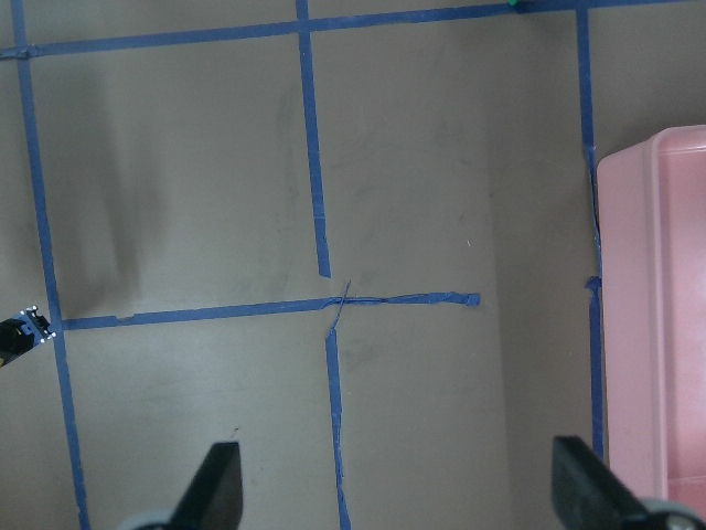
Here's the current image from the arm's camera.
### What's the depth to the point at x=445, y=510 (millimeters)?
477 mm

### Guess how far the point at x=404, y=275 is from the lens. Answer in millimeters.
454 mm

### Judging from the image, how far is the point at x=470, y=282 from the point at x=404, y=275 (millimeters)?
59 mm

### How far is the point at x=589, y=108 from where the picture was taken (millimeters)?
439 mm

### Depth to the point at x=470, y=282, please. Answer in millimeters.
455 mm

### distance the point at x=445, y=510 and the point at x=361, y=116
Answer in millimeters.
369 mm

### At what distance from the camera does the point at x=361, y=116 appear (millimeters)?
440 mm

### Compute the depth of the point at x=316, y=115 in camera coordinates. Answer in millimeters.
440 mm

